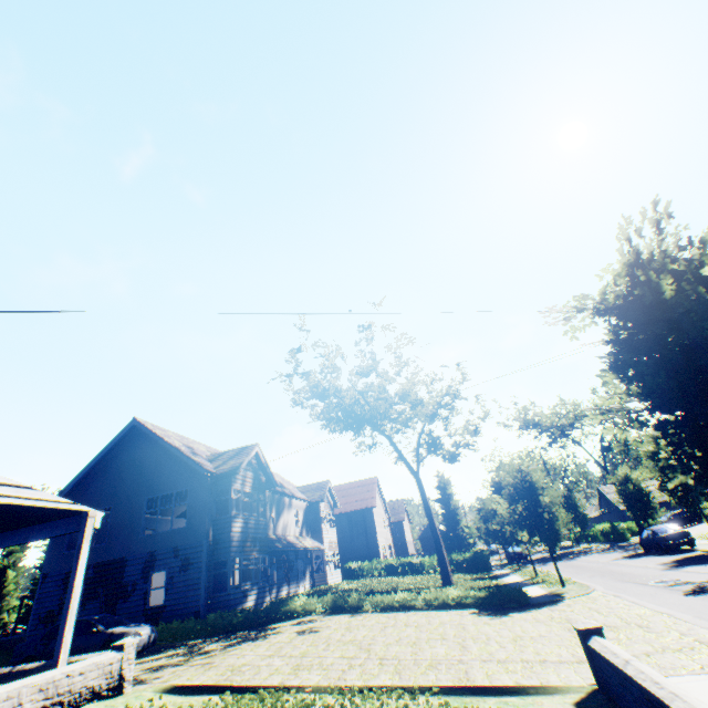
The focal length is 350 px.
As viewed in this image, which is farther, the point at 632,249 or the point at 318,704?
the point at 318,704

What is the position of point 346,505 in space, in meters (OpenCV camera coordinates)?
(-0.92, 19.36, 45.38)

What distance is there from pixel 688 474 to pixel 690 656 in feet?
16.8

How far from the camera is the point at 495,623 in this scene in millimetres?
12336

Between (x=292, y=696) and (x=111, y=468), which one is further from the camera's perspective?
(x=111, y=468)

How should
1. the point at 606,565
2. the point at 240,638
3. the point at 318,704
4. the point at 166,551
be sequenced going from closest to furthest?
the point at 318,704
the point at 240,638
the point at 166,551
the point at 606,565

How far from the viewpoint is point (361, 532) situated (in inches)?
1684

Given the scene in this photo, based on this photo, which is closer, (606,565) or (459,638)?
(459,638)

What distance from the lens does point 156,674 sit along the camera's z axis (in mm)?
9828

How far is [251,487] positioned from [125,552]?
7.05 meters

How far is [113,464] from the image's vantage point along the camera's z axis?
21906 millimetres

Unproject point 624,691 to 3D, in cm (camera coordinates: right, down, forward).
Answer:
(422, 527, 552)

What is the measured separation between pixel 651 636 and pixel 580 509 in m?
44.0

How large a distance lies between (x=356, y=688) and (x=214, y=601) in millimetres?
12986

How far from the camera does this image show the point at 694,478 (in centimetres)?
527

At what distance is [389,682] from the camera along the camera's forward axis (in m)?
7.58

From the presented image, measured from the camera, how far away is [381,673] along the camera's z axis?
8.16 m

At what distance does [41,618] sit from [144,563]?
613cm

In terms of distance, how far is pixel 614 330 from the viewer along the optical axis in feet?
21.6

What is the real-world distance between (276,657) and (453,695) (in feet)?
17.8

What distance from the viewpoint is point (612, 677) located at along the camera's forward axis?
5910mm

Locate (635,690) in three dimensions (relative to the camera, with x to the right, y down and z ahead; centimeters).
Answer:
(403, 482, 507)

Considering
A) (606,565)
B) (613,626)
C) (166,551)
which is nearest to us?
(613,626)
